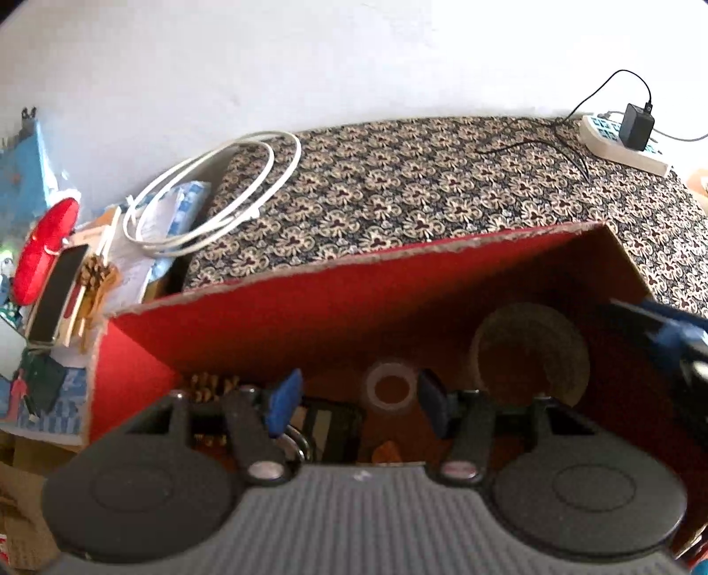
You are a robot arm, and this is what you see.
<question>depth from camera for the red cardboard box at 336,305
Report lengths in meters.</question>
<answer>0.174m, roughly.</answer>
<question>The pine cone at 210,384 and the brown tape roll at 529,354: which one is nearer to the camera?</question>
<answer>the pine cone</answer>
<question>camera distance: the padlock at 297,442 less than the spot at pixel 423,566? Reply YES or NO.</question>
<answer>NO</answer>
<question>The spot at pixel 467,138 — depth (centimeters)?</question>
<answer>Estimated at 43.2cm.</answer>
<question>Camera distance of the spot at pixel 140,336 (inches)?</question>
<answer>About 6.6in from the camera.</answer>
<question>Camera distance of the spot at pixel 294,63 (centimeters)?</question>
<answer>Looks like 39.1cm.</answer>
